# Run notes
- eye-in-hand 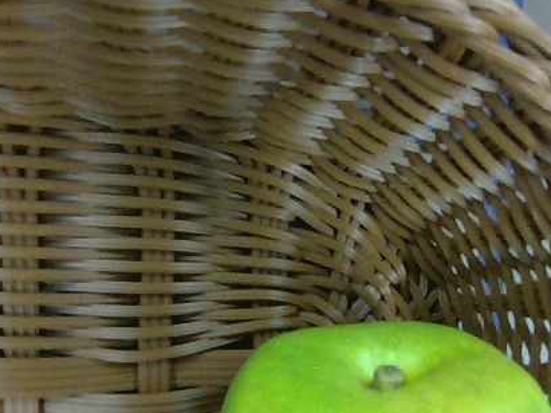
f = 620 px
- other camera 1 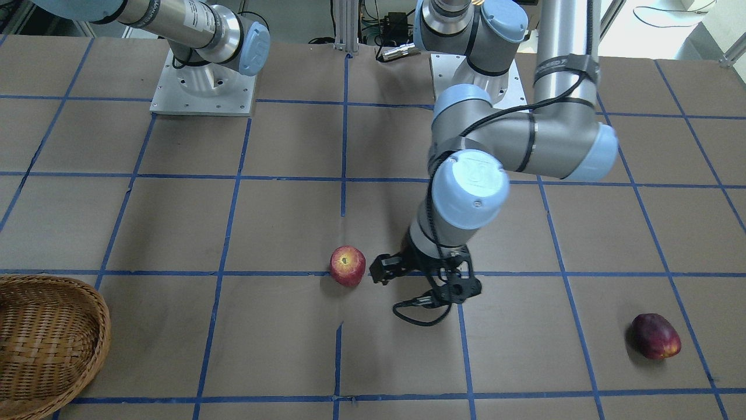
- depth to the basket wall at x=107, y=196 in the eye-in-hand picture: 6 in.
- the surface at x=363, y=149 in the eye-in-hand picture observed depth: 6 in.
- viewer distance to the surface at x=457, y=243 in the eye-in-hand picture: 7 in.
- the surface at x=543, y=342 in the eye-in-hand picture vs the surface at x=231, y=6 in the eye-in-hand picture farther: The surface at x=543, y=342 in the eye-in-hand picture.
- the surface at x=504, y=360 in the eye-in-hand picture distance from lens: 6 in.
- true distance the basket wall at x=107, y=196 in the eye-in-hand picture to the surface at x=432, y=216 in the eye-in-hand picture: 3 in.
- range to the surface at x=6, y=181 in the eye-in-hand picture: 6 in.
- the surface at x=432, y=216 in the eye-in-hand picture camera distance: 6 in.
